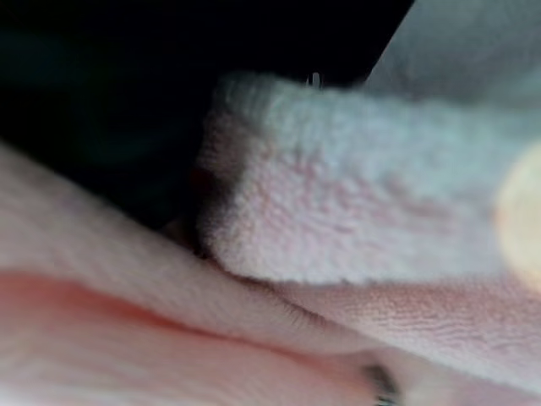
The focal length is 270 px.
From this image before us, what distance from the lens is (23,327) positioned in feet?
0.146

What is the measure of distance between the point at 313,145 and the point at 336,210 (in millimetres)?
14

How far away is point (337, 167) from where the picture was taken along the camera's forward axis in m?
0.053

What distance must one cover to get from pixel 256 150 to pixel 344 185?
0.021m

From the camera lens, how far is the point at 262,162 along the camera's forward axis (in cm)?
6.1

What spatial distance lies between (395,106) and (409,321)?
5.1cm

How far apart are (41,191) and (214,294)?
0.042 m

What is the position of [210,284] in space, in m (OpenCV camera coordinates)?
(-0.011, 0.017, 0.064)

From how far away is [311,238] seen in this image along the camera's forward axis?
0.060m

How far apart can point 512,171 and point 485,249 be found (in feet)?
0.047

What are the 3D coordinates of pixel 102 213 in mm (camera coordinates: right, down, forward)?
(-34, 0, 58)

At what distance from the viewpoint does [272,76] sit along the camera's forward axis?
0.210 ft

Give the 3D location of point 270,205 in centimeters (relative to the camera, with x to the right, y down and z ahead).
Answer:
(0.3, -0.2, 6.3)

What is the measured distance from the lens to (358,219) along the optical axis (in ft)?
0.179

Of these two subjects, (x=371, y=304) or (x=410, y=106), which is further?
(x=371, y=304)

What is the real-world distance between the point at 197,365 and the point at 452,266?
55 millimetres

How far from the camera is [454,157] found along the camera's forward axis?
45mm

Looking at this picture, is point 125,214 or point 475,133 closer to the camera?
point 475,133

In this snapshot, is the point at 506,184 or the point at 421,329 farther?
the point at 421,329

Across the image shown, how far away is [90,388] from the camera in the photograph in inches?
3.05

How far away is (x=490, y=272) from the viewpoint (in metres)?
0.051
